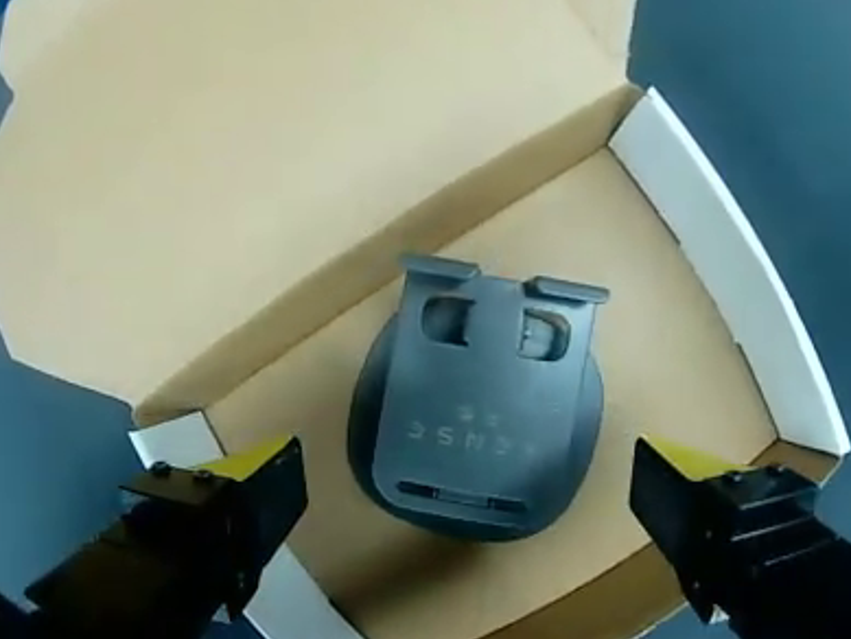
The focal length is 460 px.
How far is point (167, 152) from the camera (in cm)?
11.8
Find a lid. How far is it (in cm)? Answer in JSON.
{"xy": [274, 75], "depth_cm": 12.0}
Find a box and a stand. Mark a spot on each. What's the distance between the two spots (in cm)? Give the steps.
Box: at (731, 283), depth ≈ 14.6 cm
Stand: at (473, 427), depth ≈ 14.0 cm
Difference across the image ≈ 10.3 cm
Depth difference = 14.6 - 14.0 = 0.6 cm
Distance = sqrt(difference across the image^2 + depth difference^2) = sqrt(10.3^2 + 0.6^2) = 10.3 cm
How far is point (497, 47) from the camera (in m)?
0.126
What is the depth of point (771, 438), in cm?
15.3
